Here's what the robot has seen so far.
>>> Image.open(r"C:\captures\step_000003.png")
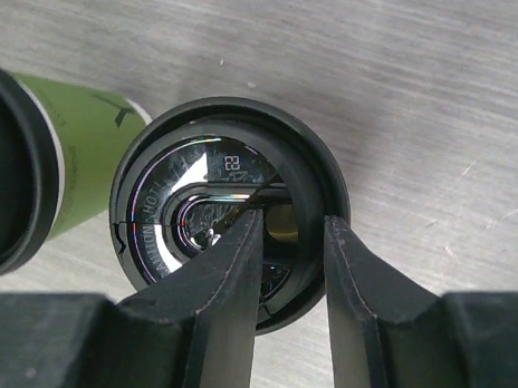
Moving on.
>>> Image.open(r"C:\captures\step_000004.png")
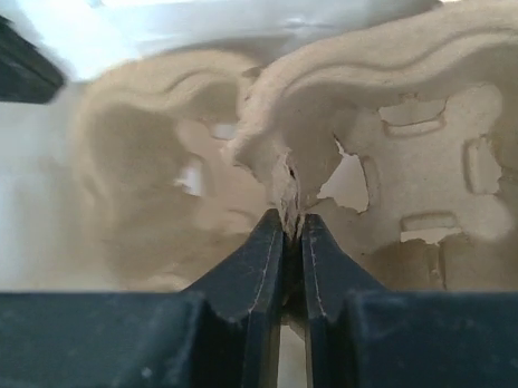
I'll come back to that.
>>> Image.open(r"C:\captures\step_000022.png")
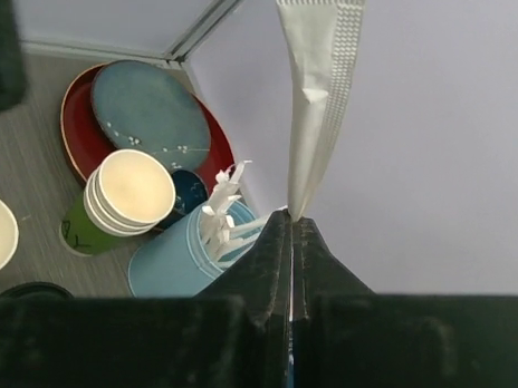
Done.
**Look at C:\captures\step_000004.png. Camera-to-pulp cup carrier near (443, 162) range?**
15.2 centimeters

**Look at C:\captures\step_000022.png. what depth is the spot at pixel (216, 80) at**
86.9 centimeters

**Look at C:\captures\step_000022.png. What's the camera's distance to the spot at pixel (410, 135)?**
64.4 centimeters

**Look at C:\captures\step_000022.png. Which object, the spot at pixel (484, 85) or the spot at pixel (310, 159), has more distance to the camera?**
the spot at pixel (484, 85)

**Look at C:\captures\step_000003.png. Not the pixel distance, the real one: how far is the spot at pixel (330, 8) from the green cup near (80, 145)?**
14.1 centimeters

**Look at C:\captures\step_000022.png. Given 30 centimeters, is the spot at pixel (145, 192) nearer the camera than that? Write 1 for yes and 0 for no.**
0

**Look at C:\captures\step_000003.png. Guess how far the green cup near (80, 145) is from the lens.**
18.7 centimeters

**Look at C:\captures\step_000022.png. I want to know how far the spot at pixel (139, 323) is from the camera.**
3.5 centimeters

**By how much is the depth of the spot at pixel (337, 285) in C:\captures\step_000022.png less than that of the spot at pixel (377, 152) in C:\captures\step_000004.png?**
6.9 centimeters

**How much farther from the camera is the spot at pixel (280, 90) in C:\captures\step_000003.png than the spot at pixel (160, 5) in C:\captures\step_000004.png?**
11.7 centimeters

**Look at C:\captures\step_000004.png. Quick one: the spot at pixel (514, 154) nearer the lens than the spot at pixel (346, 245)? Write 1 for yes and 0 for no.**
1

